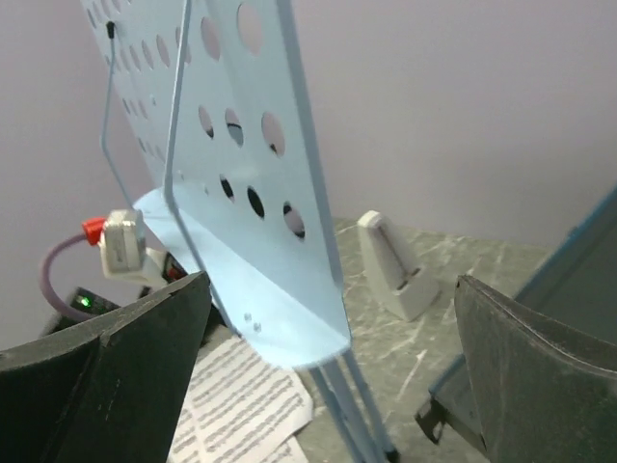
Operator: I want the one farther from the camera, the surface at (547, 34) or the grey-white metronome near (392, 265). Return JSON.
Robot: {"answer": "grey-white metronome near (392, 265)"}
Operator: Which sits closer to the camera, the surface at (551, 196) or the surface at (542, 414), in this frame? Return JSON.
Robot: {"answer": "surface at (542, 414)"}
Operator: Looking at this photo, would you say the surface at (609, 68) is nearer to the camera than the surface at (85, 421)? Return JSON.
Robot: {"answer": false}
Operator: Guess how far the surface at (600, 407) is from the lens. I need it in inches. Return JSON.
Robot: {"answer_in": 2.3}
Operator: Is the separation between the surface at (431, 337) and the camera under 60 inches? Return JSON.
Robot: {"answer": true}
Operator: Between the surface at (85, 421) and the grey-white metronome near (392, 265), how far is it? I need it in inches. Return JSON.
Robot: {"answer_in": 25.7}
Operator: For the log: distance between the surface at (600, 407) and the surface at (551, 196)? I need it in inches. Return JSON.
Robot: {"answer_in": 27.4}
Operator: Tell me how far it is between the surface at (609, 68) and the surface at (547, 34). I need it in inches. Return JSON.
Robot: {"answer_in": 3.5}
